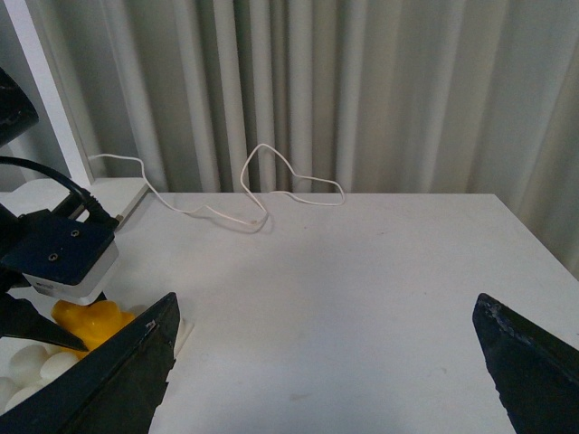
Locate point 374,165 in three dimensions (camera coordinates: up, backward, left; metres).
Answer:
(0.096, -0.620, -0.147)

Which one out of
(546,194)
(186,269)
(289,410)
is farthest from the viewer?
(546,194)

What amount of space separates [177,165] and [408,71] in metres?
0.41

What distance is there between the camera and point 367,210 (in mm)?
549

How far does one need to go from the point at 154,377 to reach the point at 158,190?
59.0cm

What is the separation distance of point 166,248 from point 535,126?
57.2cm

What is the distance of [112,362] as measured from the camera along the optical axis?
2.78 inches

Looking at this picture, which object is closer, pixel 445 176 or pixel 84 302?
pixel 84 302

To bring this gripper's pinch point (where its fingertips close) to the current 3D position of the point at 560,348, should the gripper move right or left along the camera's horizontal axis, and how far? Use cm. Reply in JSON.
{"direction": "right", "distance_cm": 4.9}

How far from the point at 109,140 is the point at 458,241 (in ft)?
1.91

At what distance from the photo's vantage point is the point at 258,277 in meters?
0.42

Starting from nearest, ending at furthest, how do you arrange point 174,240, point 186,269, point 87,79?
point 186,269, point 174,240, point 87,79

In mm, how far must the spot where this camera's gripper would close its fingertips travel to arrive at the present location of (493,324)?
45

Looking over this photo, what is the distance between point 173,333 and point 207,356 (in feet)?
0.82

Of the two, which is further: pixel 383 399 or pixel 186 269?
pixel 186 269

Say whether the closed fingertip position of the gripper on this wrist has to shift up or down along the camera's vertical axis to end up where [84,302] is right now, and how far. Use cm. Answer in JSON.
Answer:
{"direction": "down", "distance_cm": 3.0}

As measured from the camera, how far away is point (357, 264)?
1.428ft

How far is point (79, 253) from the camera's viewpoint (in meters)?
0.23

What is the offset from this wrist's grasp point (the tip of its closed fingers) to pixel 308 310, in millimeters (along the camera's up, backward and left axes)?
(-70, -272, -11)

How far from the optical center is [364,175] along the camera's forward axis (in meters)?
0.62

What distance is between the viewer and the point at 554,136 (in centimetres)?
55.4

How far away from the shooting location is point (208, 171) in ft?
2.04

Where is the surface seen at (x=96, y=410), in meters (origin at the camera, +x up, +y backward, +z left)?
(-0.034, -0.064, 0.035)

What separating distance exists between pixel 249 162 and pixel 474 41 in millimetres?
381

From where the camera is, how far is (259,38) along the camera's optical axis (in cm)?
50.5

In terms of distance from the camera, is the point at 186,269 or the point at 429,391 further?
the point at 186,269

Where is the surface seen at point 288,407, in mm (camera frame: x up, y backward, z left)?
(-147, -282, 1)
